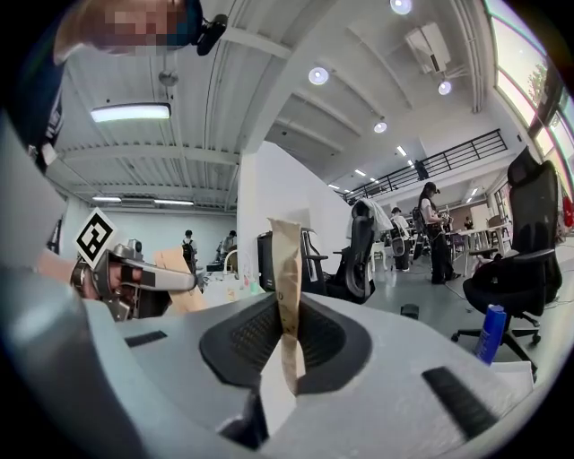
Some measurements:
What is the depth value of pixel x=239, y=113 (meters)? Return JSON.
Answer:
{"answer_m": 1.485}
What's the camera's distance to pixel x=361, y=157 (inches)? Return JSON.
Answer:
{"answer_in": 235.1}
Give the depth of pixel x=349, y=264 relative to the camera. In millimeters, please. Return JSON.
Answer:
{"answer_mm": 976}
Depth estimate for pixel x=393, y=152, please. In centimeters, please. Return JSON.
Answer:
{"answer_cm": 531.7}
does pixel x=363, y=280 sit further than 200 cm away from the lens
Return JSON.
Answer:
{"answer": false}
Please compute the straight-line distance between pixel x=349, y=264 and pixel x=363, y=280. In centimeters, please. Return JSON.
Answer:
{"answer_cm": 19.5}
